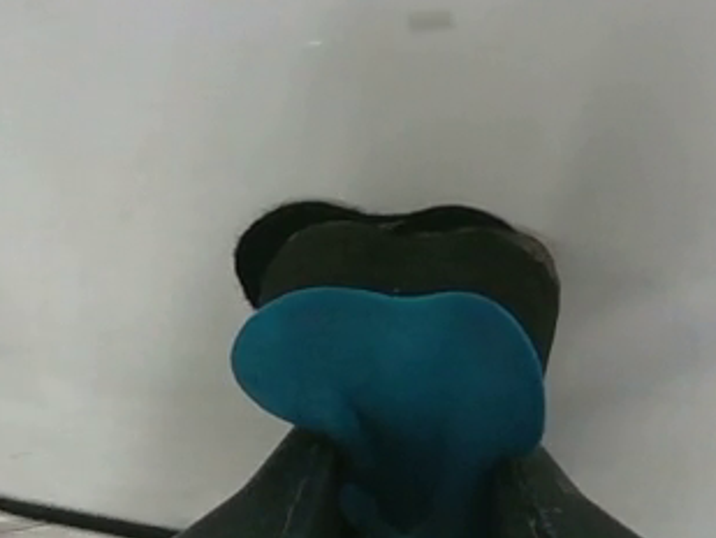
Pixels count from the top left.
- true distance pixel (207, 434) to pixel (425, 358): 6.3 cm
- distance from pixel (520, 455) to pixel (596, 70): 4.6 cm
- estimated depth of pixel (596, 70): 11.2 cm
- farther from viewpoint pixel (687, 342) vs pixel (207, 434): Pixel (207, 434)
